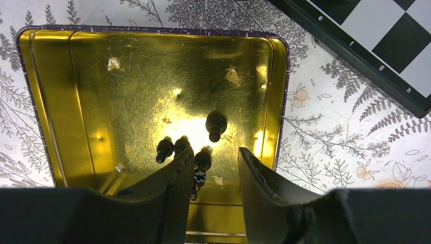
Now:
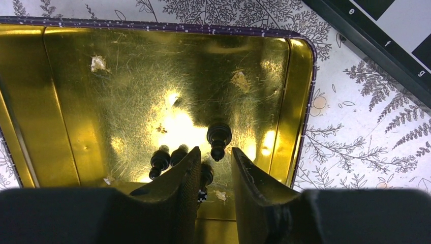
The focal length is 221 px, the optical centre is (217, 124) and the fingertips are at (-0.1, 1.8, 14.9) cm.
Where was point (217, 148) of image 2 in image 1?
[214, 132]
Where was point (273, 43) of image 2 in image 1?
[259, 45]
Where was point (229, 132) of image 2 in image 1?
[225, 121]
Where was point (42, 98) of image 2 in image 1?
[66, 93]
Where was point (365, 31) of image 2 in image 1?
[333, 34]
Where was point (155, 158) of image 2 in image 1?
[161, 146]
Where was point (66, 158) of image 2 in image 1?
[83, 147]
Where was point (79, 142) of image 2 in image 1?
[94, 133]
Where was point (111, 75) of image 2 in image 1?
[124, 73]
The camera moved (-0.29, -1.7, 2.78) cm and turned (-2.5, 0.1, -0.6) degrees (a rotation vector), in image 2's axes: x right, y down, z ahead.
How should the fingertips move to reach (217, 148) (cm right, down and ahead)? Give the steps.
Match in image 1: (214, 132)
Lens distortion: small
With the camera's turn undone = (214, 132) rotated by (2.5, -0.1, 0.6) degrees = (214, 122)
Parallax in y = 122 - 148 = -26 px
Pixels from centre = 122 - 124 = -2 px
Depth = (focal length × move down - pixels from centre × move ahead) / parallax = (221 × (-1.7) - (-2) × 2.78) / (-26) = (-375.7 - (-5.56)) / (-26) = -370.14 / (-26) = 14.2 cm
Right of the camera = (x - centre x) × depth / focal length = (217 - 217) × 14.2 / 221 = 0.0 cm
Down from the camera = (y - centre y) × depth / focal length = (148 - 124) × 14.2 / 221 = 1.5 cm
From the fingertips = (right, down, depth) - fingertips = (0.0, 1.5, 14.2) - (-0.1, 1.8, 14.9) = (0.1, -0.3, -0.7) cm
Would the fingertips close on that exact spot? yes
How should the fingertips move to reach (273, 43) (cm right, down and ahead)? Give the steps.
Match in image 1: (259, 45)
Lens distortion: small
With the camera's turn undone = (259, 45) rotated by (2.5, -0.1, 0.6) degrees = (260, 34)
Parallax in x = 260 - 273 = -13 px
Pixels from centre = 260 - 217 = 43 px
Depth = (focal length × move right - pixels from centre × move ahead) / parallax = (221 × (-0.29) - 43 × 2.78) / (-13) = (-64.09 - 119.54) / (-13) = -183.63 / (-13) = 14.1 cm
Right of the camera = (x - centre x) × depth / focal length = (273 - 217) × 14.1 / 221 = 3.6 cm
Down from the camera = (y - centre y) × depth / focal length = (43 - 124) × 14.1 / 221 = -5.2 cm
From the fingertips = (right, down, depth) - fingertips = (3.6, -5.2, 14.1) - (-0.1, 1.8, 14.9) = (3.7, -7.0, -0.8) cm
Would the fingertips close on that exact spot? no
